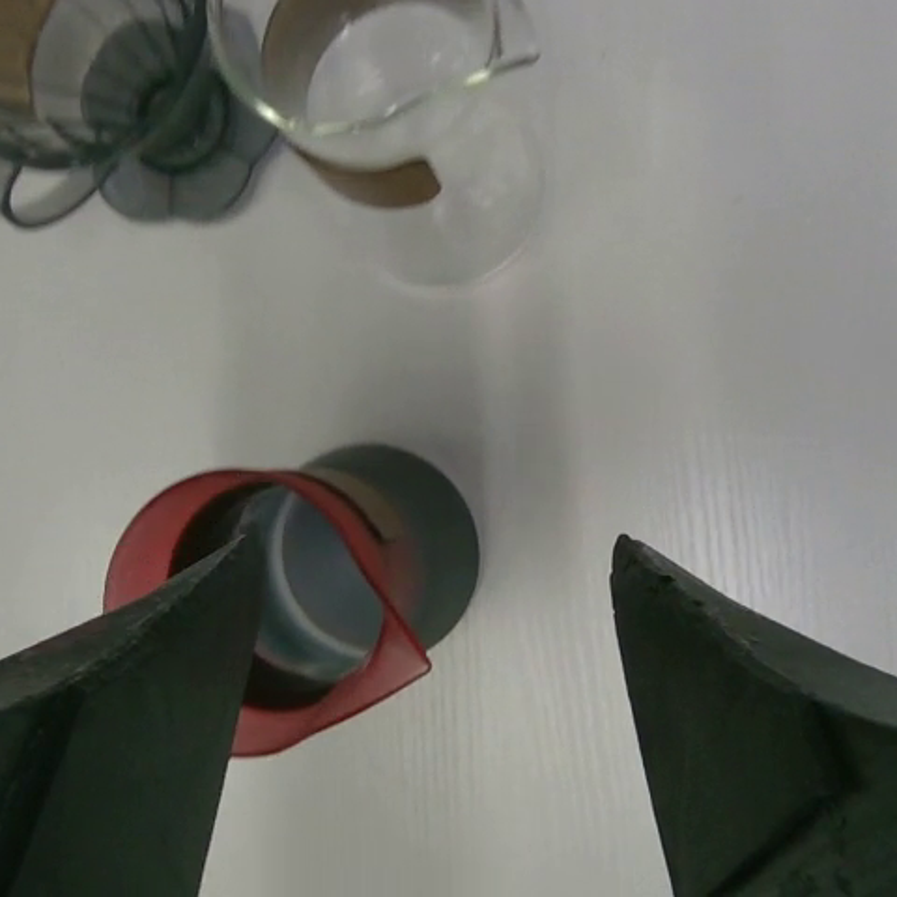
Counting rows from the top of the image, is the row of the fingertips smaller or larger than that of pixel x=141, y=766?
smaller
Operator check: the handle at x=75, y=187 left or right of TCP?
left
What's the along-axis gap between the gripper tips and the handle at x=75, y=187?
22.6 centimetres
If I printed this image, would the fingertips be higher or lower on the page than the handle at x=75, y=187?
lower
